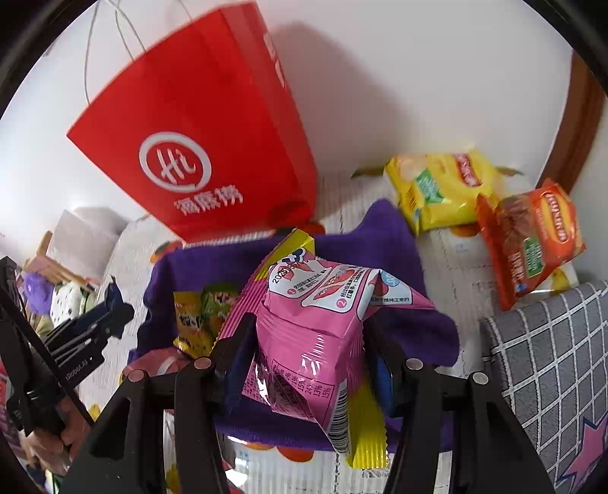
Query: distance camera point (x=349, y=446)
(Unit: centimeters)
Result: about 8.3 cm
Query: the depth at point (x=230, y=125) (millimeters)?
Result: about 164 mm
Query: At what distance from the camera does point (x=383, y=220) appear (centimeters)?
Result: about 23.4 cm
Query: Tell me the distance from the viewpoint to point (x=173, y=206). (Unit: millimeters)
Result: about 259 mm
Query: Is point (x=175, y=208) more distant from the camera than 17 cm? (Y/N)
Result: Y
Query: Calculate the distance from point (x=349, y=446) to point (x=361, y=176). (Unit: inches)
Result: about 13.2 in
